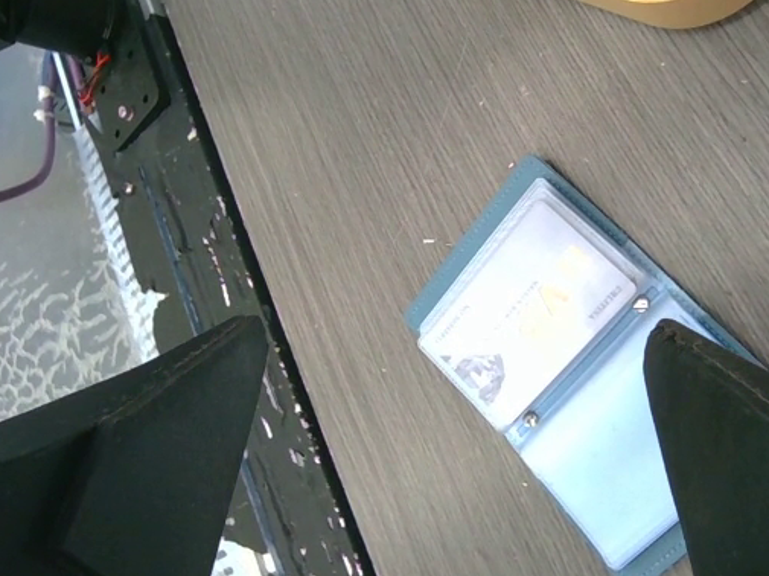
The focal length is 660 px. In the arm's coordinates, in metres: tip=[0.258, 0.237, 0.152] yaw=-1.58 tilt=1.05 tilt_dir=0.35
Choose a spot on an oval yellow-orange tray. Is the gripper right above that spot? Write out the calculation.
Oval yellow-orange tray: pixel (696, 6)
Going straight down, the gripper lands at: (626, 319)
Error right in the picture ≈ 0.034 m
Error up in the picture ≈ 0.112 m
Picture right, in the arm's axes = (cos(yaw), sin(yaw)) = (cos(-1.58), sin(-1.58)) = (-0.009, -1.000)
Picture up, in the arm's axes = (-sin(yaw), cos(yaw)) = (1.000, -0.009)
Move = error right × picture right + error up × picture up = 0.034 × (-0.009, -1.000) + 0.112 × (1.000, -0.009) = (0.112, -0.035) m
Goal = tip + move = (0.258, 0.237) + (0.112, -0.035) = (0.370, 0.202) m
Length of the move = √(0.112² + (-0.035)²) = 0.117 m
Lined up (within 0.02 m)? 0.117 ≥ 0.02, so no
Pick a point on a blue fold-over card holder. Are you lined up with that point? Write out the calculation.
Blue fold-over card holder: pixel (544, 300)
Going straight down, the gripper lands at: (626, 319)
Error right in the picture ≈ -0.033 m
Error up in the picture ≈ 0.008 m
Picture right, in the arm's axes = (cos(yaw), sin(yaw)) = (cos(-1.58), sin(-1.58)) = (-0.009, -1.000)
Picture up, in the arm's axes = (-sin(yaw), cos(yaw)) = (1.000, -0.009)
Move = error right × picture right + error up × picture up = -0.033 × (-0.009, -1.000) + 0.008 × (1.000, -0.009) = (0.008, 0.033) m
Goal = tip + move = (0.258, 0.237) + (0.008, 0.033) = (0.266, 0.270) m
Length of the move = √(0.008² + 0.033²) = 0.034 m
Lined up (within 0.02 m)? 0.034 ≥ 0.02, so no
